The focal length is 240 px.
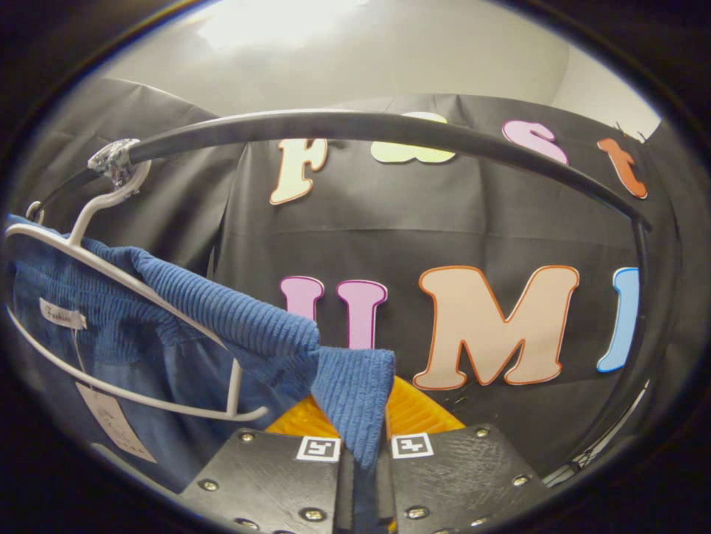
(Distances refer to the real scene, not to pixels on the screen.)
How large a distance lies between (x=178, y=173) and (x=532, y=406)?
131.3 centimetres

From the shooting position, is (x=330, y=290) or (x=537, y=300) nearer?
(x=537, y=300)

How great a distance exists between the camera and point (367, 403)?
9.3 cm

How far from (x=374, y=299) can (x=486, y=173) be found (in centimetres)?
44.7

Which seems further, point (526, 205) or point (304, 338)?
point (526, 205)

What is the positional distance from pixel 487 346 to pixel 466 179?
0.434m

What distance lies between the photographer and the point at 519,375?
0.359 m

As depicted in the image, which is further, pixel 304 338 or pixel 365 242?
pixel 365 242

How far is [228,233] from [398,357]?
0.714 metres

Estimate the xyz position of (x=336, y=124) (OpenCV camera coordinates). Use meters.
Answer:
(-0.010, -0.080, 0.097)

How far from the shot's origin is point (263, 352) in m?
0.119

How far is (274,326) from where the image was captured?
0.394 ft

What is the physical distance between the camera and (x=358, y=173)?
608mm

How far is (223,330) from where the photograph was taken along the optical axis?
4.56 inches

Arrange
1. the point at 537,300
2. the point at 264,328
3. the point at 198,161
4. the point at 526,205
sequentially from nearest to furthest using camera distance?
the point at 264,328 → the point at 537,300 → the point at 526,205 → the point at 198,161

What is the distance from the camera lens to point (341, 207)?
0.596m

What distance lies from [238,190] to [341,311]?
68.7 cm

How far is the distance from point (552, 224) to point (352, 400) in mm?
563

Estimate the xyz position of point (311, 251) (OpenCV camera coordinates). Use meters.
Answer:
(-0.114, -0.047, 0.598)

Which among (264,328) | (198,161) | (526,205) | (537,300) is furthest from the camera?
(198,161)

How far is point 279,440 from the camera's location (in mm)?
61

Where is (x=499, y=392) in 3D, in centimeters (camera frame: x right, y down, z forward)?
(31.3, 31.0, 37.1)

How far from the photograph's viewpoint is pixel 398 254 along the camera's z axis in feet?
1.641
